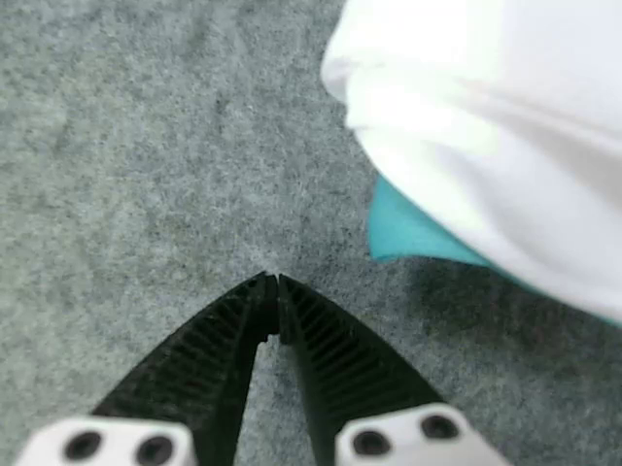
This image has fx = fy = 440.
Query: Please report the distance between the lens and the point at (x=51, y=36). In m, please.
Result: Roughly 0.136 metres.
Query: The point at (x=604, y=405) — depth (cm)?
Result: Maybe 13.7 centimetres.
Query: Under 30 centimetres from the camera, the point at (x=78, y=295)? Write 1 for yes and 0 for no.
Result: 1
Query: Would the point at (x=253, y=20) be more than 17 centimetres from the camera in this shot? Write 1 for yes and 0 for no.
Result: 0
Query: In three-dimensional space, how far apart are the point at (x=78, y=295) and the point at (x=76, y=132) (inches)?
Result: Just about 2.0 inches.
